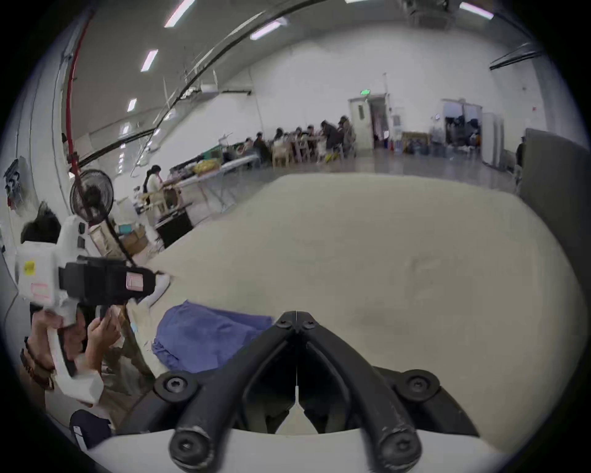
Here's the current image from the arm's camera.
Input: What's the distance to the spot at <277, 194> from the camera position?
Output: The camera's distance to the spot at <277, 194> comes out to 1065mm.
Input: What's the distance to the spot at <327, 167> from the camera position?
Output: The camera's distance to the spot at <327, 167> comes out to 4029mm.
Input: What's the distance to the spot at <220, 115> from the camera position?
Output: The camera's distance to the spot at <220, 115> comes out to 7461mm.
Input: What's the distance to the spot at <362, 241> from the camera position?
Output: The camera's distance to the spot at <362, 241> comes out to 504mm.
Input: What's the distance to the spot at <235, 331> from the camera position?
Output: The camera's distance to the spot at <235, 331> comes out to 285mm.
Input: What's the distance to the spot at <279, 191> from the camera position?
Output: The camera's distance to the spot at <279, 191> comes out to 1125mm.
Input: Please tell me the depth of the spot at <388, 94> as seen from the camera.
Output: Looking through the camera, the spot at <388, 94> is about 4135mm away.
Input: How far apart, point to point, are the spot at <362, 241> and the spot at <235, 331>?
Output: A string stretched from the spot at <362, 241> to the spot at <235, 331> would measure 416mm.
